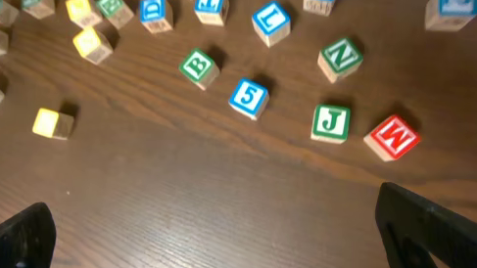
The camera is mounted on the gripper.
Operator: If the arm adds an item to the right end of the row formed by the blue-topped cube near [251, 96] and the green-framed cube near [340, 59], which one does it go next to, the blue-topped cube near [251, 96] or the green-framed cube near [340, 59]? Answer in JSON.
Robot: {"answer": "the green-framed cube"}
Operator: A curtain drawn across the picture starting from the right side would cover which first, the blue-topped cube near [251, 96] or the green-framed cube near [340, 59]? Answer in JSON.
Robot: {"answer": "the green-framed cube"}
